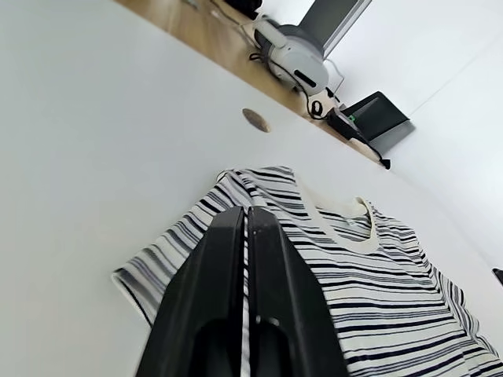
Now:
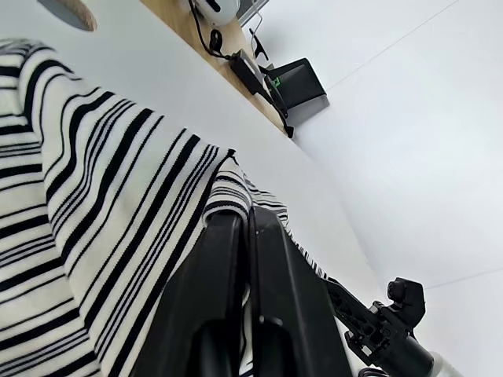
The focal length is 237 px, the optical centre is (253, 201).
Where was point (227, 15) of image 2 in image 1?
[321, 87]
